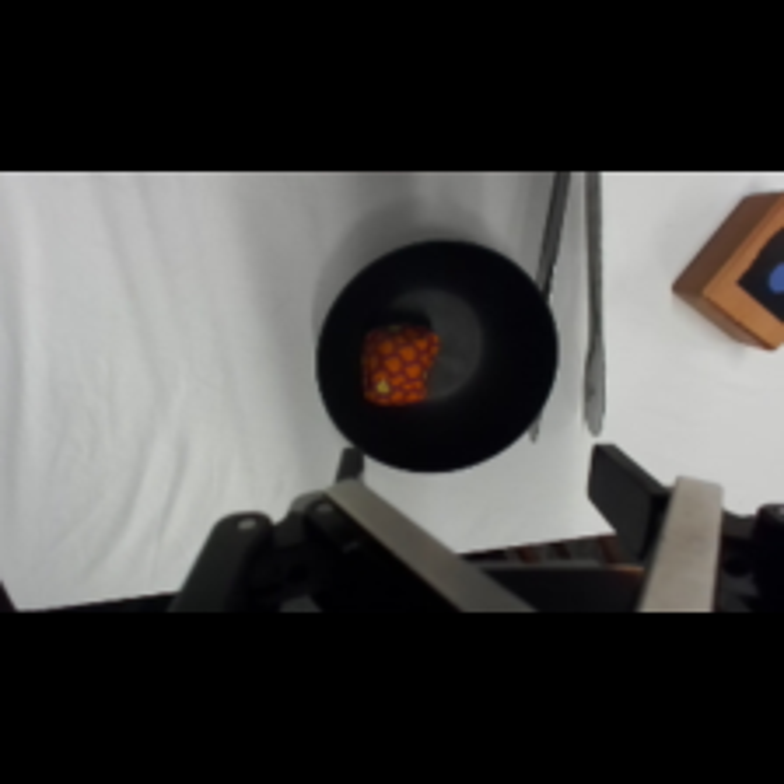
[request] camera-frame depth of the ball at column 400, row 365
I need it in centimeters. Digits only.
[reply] 33
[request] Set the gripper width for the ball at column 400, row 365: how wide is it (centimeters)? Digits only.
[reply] 6
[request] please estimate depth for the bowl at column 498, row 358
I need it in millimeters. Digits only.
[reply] 353
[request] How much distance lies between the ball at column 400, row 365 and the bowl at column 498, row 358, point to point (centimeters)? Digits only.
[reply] 8
